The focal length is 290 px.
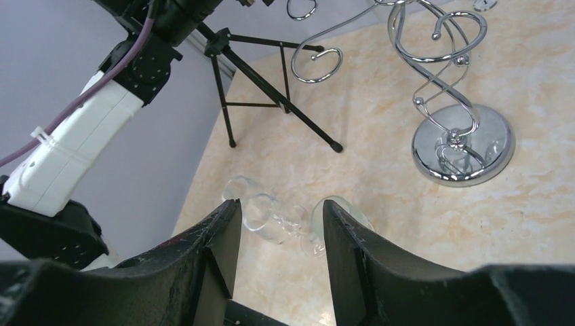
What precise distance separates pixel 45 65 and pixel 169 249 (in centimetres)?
81.0

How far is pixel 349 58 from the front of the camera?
724mm

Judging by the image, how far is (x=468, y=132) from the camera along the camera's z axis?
423 mm

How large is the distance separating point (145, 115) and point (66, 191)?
0.542 meters

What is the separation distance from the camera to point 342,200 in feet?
1.841

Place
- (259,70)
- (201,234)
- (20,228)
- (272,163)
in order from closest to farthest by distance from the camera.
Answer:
1. (201,234)
2. (20,228)
3. (272,163)
4. (259,70)

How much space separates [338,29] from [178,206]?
0.699m

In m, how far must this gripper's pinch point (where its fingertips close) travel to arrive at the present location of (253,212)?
0.306

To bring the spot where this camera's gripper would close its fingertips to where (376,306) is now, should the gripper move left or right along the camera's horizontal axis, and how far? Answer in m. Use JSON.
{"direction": "right", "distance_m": 0.023}

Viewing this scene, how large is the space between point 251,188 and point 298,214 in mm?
165

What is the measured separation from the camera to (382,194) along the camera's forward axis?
527mm

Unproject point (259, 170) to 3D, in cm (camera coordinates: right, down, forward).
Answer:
(-7.2, 1.3, 74.2)

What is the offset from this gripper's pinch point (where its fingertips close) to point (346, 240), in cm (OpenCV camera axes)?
(2.3, 0.3, -5.6)

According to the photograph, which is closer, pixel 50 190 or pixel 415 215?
pixel 50 190

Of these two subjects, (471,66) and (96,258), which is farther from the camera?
(471,66)

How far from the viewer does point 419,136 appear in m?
0.512

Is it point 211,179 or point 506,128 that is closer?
point 506,128

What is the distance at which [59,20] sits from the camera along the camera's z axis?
0.676 m

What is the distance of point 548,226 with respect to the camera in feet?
1.240

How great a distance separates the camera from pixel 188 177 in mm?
949

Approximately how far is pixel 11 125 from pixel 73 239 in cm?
44.7

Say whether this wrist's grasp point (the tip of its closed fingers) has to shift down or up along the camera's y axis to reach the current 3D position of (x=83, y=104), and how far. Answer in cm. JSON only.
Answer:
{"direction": "up", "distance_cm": 9.0}

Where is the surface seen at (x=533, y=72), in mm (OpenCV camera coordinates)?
(396, -149, 466)

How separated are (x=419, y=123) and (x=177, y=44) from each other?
1.409 ft

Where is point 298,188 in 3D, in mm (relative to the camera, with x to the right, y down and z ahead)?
(24, 51, 644)

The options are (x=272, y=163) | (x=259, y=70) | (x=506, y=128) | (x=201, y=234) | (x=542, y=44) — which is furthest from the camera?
(x=259, y=70)

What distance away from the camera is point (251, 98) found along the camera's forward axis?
2.945ft
